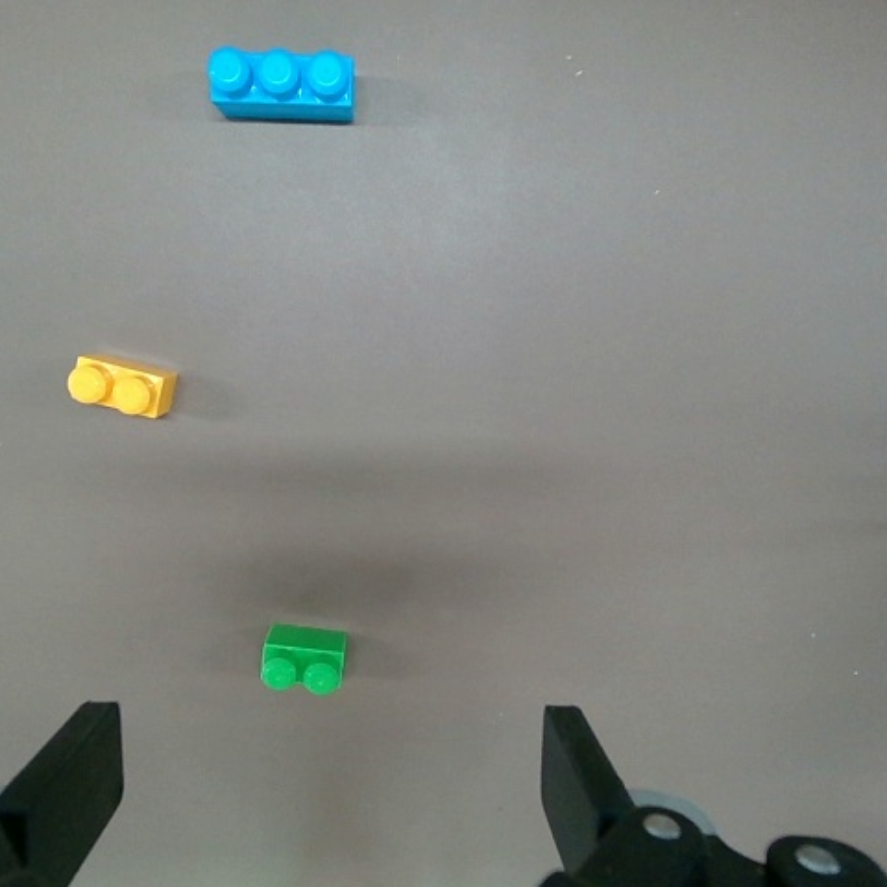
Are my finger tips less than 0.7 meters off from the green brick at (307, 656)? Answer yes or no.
yes
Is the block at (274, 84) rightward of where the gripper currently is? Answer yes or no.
no
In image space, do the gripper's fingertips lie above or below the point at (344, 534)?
below
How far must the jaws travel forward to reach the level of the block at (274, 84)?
32.2 centimeters
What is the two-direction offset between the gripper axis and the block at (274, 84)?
left 5.9 centimeters, up 27.3 centimeters
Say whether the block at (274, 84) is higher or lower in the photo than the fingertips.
higher
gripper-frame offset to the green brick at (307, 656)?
left 4.7 centimeters, down 12.9 centimeters, forward 37.7 centimeters
